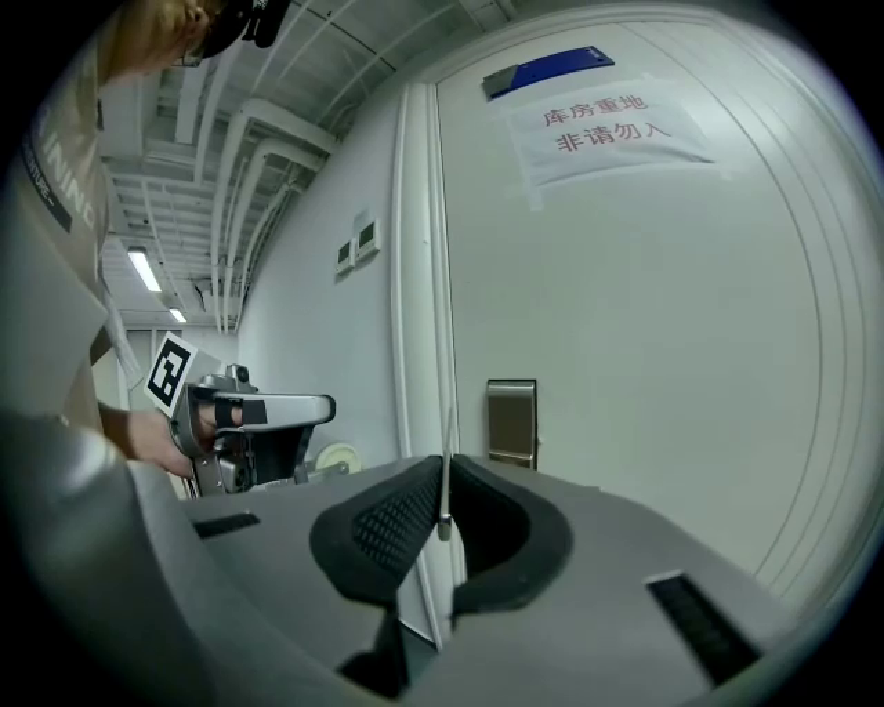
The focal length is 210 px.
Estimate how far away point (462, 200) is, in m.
0.321
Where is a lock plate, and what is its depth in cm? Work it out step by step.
Pixel: (511, 420)
Edges: (488, 425), (537, 424)
Apparent size = √((537 − 488)² + (425 − 424)²) = 49 px
Real size ≈ 6.8 cm
Distance = focal length × real size / apparent size = 210 × 6.8 / 49 = 29.1 cm
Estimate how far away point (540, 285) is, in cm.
25.5
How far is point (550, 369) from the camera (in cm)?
25.0
